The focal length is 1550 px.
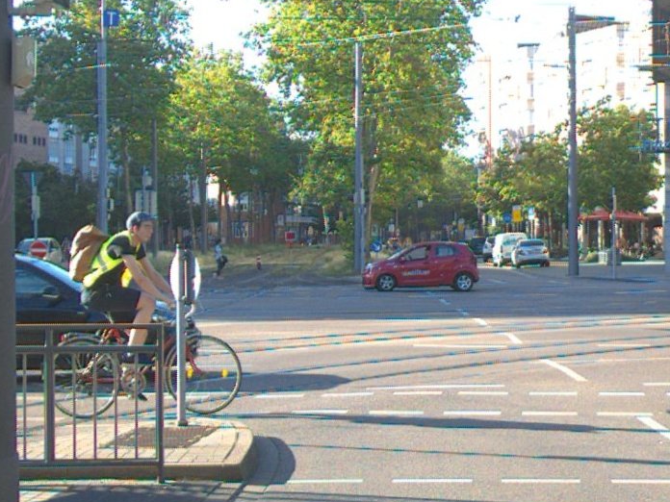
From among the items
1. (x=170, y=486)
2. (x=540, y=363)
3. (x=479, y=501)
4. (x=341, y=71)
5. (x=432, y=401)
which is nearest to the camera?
(x=479, y=501)

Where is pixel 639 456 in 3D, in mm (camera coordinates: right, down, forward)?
(2183, 1412, 11026)

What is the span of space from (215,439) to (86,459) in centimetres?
141

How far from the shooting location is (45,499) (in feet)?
31.0

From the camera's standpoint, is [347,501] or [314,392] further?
[314,392]

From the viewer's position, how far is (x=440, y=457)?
11.2 m

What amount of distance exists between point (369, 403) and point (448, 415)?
1.59 meters

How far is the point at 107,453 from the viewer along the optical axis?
10.7m

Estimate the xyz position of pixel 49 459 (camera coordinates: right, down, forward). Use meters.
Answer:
(-1.80, 1.26, 10.15)

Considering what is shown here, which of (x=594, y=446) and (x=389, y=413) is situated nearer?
(x=594, y=446)

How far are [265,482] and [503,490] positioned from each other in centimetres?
163

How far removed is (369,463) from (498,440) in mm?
1514

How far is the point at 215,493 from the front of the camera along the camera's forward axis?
9.59 metres

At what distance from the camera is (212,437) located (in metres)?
11.6

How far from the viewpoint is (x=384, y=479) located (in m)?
10.2

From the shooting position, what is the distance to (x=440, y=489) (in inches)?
383

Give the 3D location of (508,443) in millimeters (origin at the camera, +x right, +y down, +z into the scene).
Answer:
(1322, 1408, 11824)

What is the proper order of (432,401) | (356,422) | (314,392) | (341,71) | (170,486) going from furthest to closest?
(341,71), (314,392), (432,401), (356,422), (170,486)

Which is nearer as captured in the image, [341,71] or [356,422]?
[356,422]

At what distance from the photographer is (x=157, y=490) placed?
9783 mm

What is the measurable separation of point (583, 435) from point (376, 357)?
8.61 metres

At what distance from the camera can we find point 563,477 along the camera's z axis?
10.2m

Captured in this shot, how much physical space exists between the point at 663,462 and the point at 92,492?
3.96 metres
